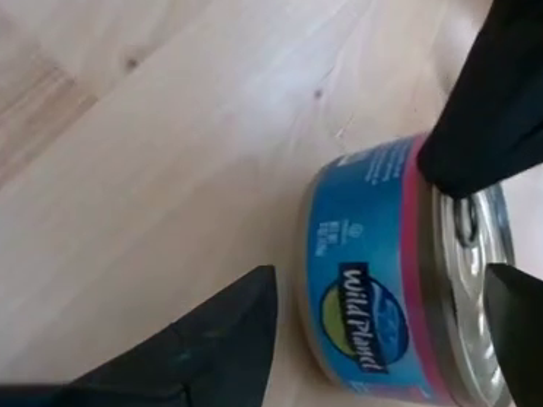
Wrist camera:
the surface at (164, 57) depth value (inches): 5.5
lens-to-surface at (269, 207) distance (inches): 6.0
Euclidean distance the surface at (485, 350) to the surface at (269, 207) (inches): 3.0
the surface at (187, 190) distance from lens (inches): 5.3
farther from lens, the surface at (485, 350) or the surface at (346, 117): surface at (346, 117)
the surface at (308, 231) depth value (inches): 5.2
